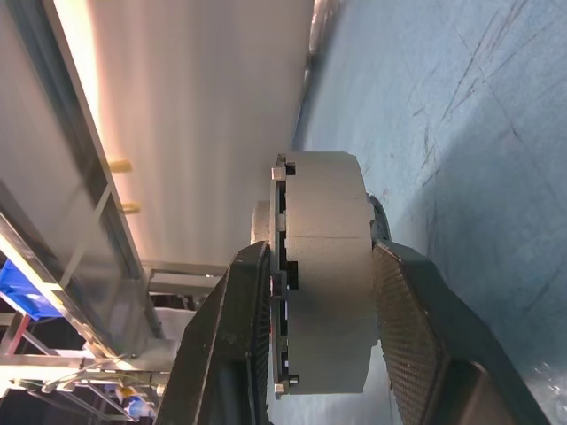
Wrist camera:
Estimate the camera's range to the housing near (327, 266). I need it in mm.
~94 mm.
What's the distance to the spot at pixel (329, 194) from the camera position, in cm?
~10.3 cm.
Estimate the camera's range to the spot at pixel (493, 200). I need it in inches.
~5.3 in.
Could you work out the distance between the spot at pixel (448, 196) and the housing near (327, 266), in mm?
~103 mm.
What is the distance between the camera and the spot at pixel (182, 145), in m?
~0.776 m.
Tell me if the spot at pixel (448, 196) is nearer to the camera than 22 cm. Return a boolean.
True
